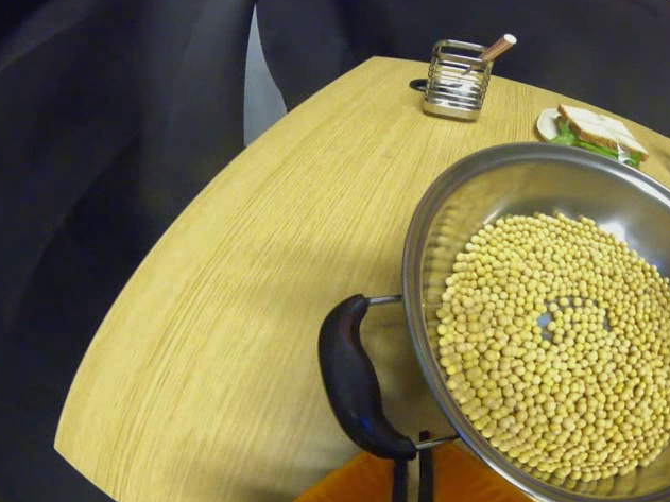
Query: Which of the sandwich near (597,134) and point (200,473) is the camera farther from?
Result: sandwich near (597,134)
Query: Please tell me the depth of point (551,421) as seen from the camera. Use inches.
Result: 5.2
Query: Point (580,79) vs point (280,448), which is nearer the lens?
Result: point (280,448)
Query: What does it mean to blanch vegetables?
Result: Boil them briefly, then cool them quickly in ice water.
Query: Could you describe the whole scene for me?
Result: A large silver pan with a black handle sits on a light wooden table, holding lots of small yellowish beans. Further back are a sandwich with something green by it and a shiny metal holder with a stick-like item inside. The area around the table is mostly dark, and there is something orange at the bottom edge.
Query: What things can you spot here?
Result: There is a metal pan of small round beans, a sandwich, a metal wire holder with a stick-like item in it, and a wooden table.
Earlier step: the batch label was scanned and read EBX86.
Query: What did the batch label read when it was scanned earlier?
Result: EBX86
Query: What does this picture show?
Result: It shows a light wooden table seen from above, with a metal pan of yellowish beans, a sandwich and a small metal holder on it.
